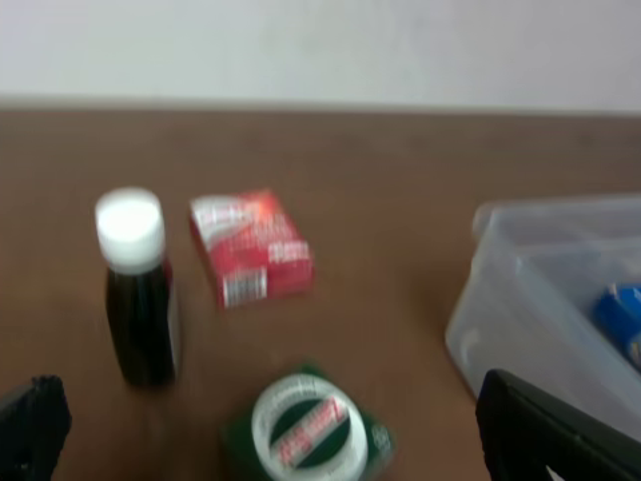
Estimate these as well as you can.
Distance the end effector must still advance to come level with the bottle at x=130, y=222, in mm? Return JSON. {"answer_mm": 113}
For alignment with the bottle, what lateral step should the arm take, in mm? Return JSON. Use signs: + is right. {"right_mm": -61}
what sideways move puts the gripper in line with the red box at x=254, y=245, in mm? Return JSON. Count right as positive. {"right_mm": -5}
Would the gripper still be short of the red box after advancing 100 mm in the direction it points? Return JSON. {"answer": true}
